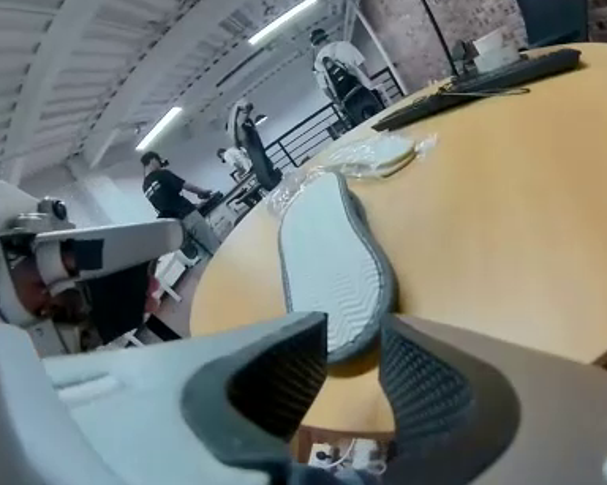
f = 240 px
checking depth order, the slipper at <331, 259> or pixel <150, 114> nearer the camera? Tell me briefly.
Looks like the slipper at <331, 259>.

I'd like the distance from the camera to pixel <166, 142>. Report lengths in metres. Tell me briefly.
Looks like 4.83 metres.

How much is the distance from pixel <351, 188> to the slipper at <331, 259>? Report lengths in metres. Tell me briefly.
Close to 0.20 metres.

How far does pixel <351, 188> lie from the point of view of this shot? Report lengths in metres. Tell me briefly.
It's 0.35 metres away.

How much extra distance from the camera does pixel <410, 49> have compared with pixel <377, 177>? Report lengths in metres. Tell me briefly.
2.36 metres farther.

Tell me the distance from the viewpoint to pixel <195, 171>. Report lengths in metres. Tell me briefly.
Depth: 5.05 metres.

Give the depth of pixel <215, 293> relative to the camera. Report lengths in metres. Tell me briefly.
0.38 metres from the camera.

